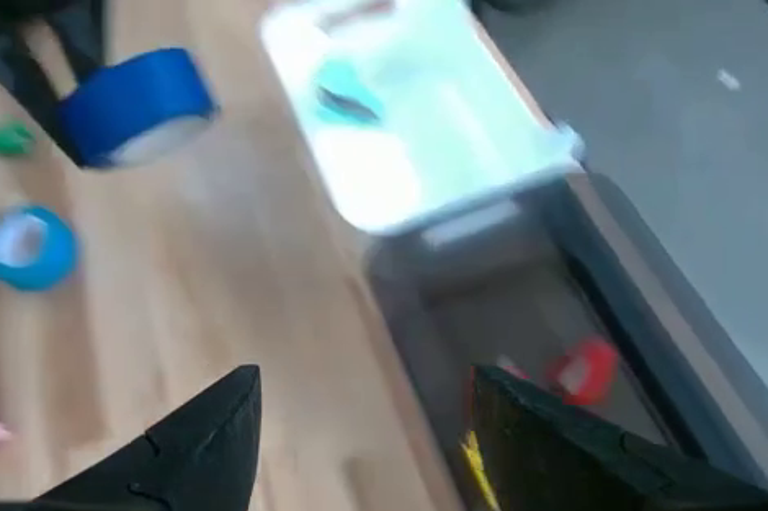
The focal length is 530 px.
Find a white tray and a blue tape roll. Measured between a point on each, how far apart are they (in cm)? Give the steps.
White tray: at (456, 149), depth: about 38.7 cm
Blue tape roll: at (138, 108), depth: about 20.5 cm
Offset across the image: about 17.3 cm
Depth offset = 38.7 - 20.5 = 18.2 cm
Total distance = sqrt(offset across the image^2 + depth offset^2) = sqrt(17.3^2 + 18.2^2) = 25.1 cm
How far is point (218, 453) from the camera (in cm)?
7.6
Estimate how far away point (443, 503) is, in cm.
29.4
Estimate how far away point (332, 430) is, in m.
0.32
